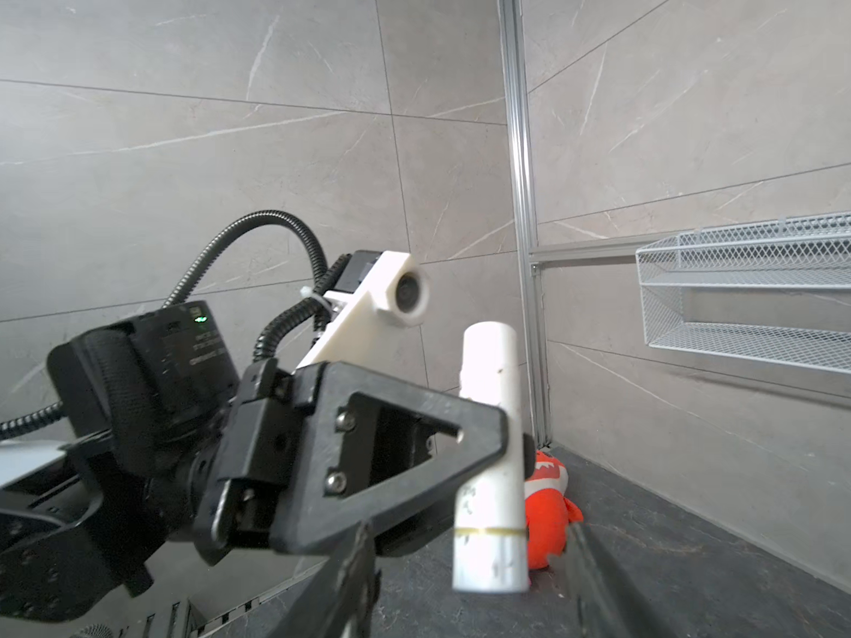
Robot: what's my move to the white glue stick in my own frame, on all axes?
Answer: 0.7 centimeters to the right, 2.6 centimeters down and 0.8 centimeters forward, relative to the hand.
